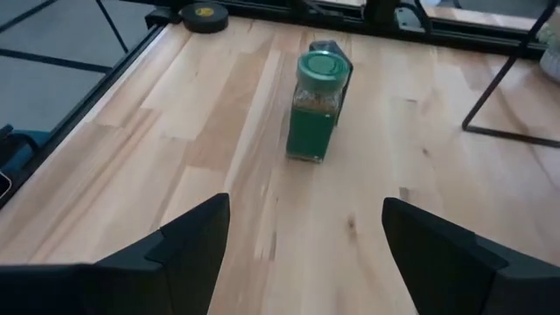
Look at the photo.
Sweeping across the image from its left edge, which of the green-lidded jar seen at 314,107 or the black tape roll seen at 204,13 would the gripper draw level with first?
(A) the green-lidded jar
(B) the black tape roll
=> B
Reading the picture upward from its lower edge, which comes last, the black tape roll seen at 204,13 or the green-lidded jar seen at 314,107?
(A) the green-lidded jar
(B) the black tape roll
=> B
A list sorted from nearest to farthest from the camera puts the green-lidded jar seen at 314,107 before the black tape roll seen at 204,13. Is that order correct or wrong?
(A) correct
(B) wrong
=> A
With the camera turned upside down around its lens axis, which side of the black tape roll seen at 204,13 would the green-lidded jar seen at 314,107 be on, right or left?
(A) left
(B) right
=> A
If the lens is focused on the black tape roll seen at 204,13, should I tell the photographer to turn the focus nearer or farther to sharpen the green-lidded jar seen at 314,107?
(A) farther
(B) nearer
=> B
